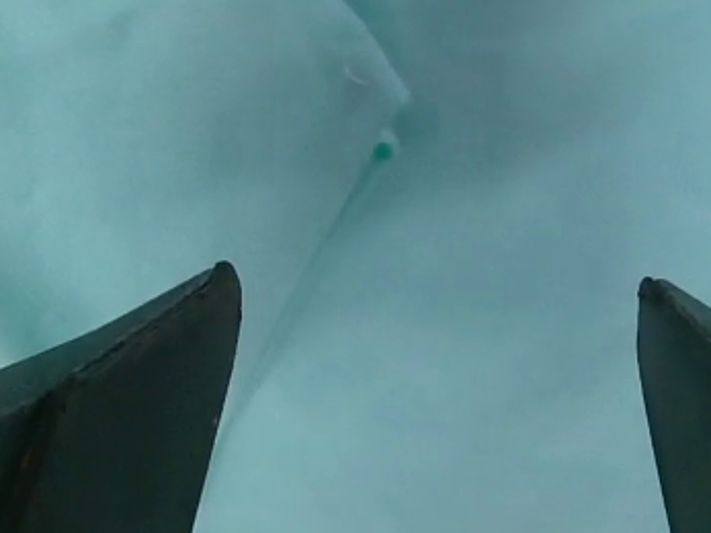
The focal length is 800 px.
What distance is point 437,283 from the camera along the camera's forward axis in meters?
0.226

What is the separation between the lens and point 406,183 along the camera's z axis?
0.216 m

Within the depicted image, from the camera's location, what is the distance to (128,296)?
0.213m

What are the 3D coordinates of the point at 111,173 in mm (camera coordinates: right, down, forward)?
(-59, -23, 204)

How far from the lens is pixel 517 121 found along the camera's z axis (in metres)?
0.216

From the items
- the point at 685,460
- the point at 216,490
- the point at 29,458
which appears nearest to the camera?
the point at 29,458

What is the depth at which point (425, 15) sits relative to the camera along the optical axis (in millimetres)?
203

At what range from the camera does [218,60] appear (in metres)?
0.198

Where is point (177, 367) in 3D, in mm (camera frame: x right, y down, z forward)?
(-26, 15, 126)

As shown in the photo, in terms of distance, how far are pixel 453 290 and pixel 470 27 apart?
2.86 inches

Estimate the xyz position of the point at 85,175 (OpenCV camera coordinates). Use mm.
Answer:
(-65, -22, 203)

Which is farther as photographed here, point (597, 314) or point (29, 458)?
point (597, 314)

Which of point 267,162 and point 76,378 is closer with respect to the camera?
point 76,378

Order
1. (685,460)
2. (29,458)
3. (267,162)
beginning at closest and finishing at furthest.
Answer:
1. (29,458)
2. (685,460)
3. (267,162)

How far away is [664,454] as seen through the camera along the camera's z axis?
12.8 cm

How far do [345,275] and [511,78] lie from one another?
0.070 m

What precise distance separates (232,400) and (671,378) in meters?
0.133

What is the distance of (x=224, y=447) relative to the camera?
0.230m

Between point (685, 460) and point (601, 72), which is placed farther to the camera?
point (601, 72)

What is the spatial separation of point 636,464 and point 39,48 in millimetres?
210

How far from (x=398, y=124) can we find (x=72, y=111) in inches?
3.11

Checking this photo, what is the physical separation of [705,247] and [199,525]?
16.9 centimetres

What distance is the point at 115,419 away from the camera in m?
0.106
